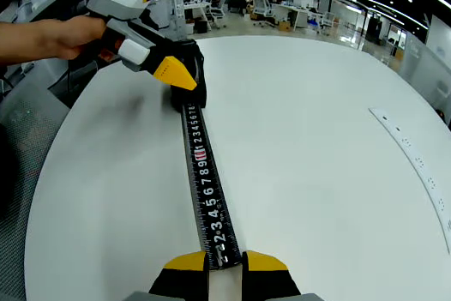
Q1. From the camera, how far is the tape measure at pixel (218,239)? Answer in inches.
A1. ~4.5 inches

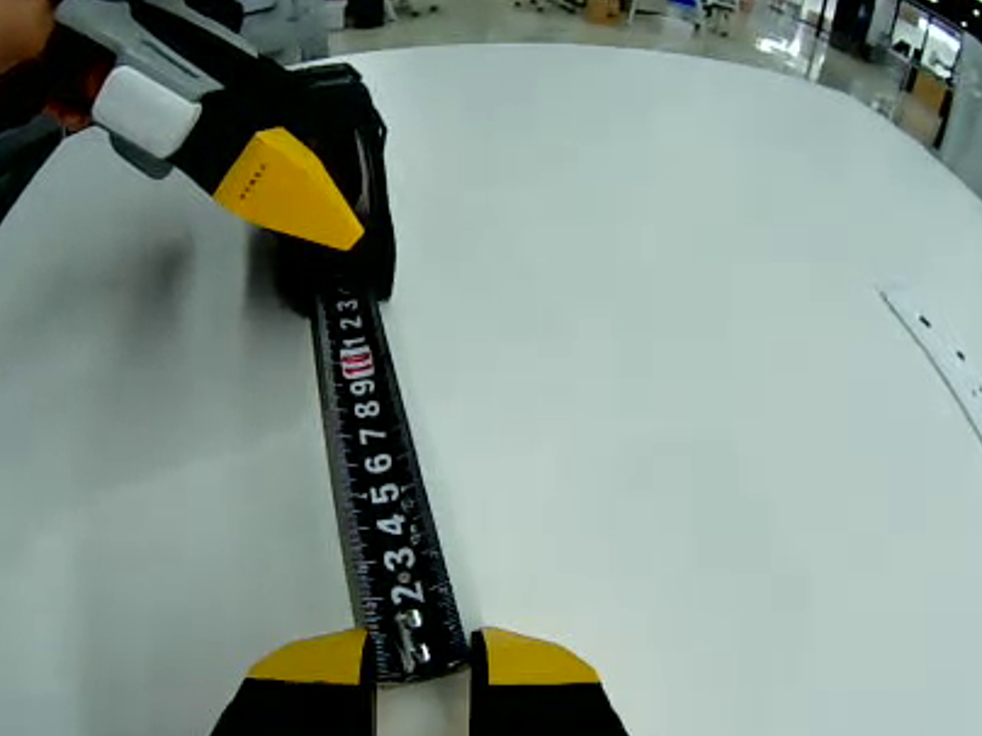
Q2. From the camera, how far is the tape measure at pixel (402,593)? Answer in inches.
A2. ~4.5 inches

